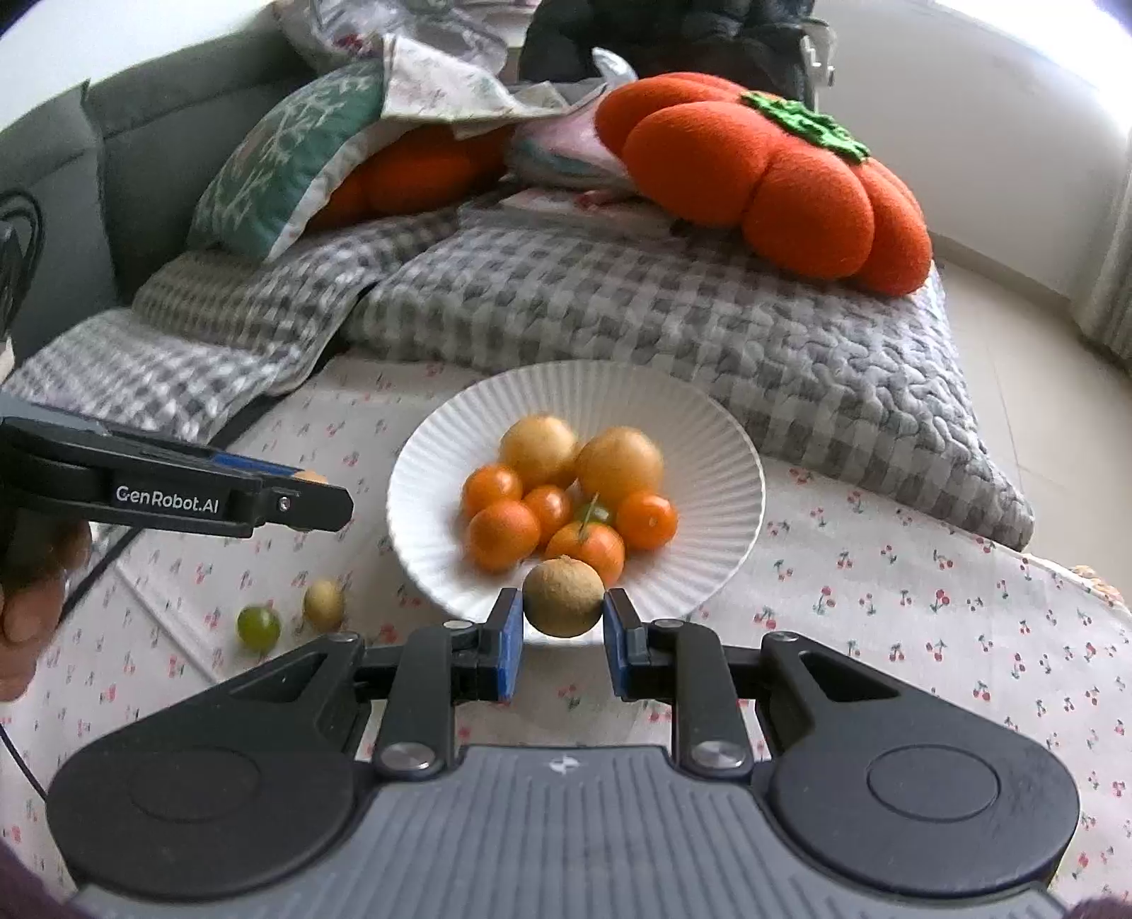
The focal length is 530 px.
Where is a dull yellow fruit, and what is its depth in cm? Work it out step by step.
Pixel: (540, 445)
Opposite edges: (500, 457), (577, 448)
Size in pixels = sqrt((577 - 500)**2 + (457 - 448)**2) = 78 px
True size ~ 4.6 cm
Distance from the camera = focal length * true size / size in pixels = 530 * 4.6 / 78 = 31.3 cm
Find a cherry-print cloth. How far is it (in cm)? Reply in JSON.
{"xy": [996, 630], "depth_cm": 24.2}
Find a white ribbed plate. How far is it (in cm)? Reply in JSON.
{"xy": [713, 470], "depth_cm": 30.1}
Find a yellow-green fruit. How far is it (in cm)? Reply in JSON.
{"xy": [324, 601], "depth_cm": 26.7}
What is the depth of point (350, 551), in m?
0.313
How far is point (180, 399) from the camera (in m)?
0.364
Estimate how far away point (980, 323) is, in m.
1.252
